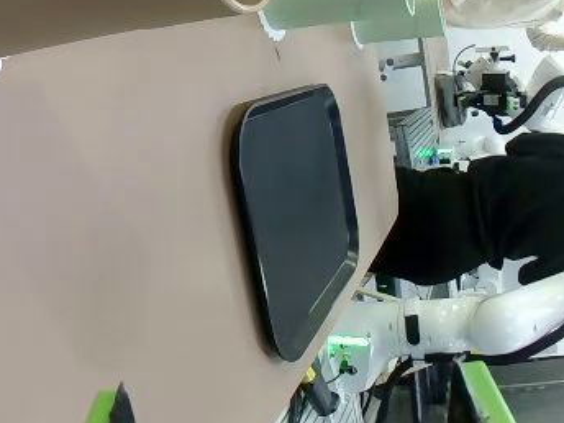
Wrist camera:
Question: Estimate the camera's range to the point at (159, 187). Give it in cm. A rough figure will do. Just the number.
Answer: 42

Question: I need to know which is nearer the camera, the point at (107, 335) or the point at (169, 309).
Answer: point at (107, 335)

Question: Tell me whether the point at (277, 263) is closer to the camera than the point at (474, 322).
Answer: yes

